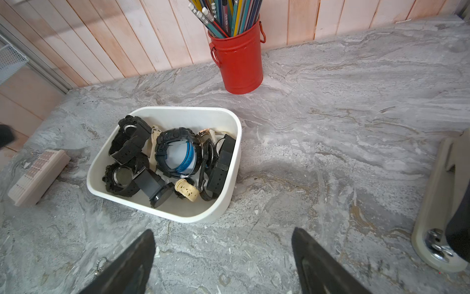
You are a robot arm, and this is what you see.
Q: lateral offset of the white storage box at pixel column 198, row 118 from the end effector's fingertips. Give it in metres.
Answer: Roughly 0.053 m to the left for the white storage box at pixel column 198, row 118.
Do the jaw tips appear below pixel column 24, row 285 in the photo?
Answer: No.
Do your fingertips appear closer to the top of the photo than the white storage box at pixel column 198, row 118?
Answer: No.
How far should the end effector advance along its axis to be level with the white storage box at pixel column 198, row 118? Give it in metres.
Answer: Around 0.229 m to go.
